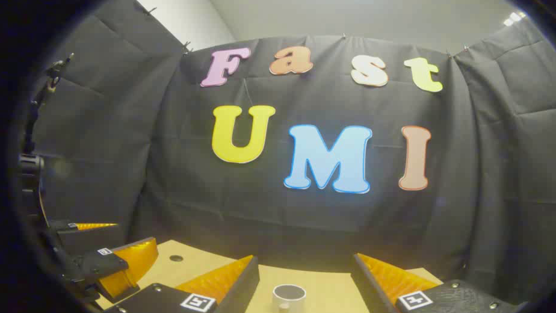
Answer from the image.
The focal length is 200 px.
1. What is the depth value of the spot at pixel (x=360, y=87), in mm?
approx. 892 mm
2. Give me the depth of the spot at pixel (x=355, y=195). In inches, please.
approx. 29.2 in
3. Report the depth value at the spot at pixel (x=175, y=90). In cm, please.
approx. 107.2 cm
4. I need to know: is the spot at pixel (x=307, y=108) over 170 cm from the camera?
no
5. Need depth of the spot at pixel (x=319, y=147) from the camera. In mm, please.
approx. 839 mm
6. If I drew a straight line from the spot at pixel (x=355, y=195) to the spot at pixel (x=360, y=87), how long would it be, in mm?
approx. 631 mm
